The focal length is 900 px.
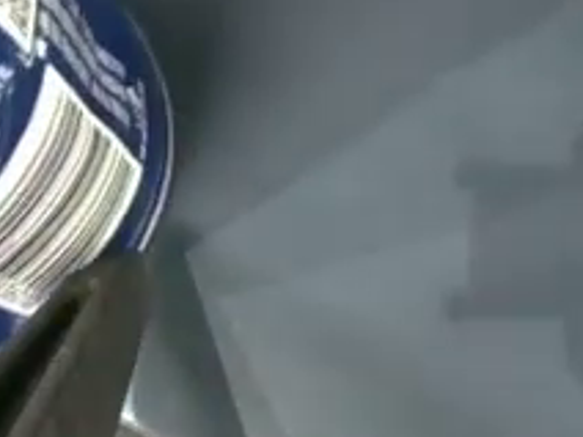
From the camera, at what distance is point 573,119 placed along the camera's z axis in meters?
0.142

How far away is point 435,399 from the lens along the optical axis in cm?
13.7

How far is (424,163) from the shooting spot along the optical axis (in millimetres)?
145

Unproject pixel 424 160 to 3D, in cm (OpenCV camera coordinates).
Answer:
(2.2, -0.9, 14.5)

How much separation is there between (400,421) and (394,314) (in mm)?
17

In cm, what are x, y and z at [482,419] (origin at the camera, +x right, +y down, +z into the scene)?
(3.0, 3.1, 13.5)

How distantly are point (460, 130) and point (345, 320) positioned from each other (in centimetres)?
3.6

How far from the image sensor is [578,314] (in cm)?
13.5

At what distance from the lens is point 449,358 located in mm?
138

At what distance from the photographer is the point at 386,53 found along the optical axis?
0.491ft

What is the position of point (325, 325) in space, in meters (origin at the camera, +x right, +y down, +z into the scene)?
(0.006, 0.017, 0.143)

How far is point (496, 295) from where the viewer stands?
13.8 cm

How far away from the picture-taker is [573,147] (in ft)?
0.464

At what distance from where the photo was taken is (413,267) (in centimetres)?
14.2
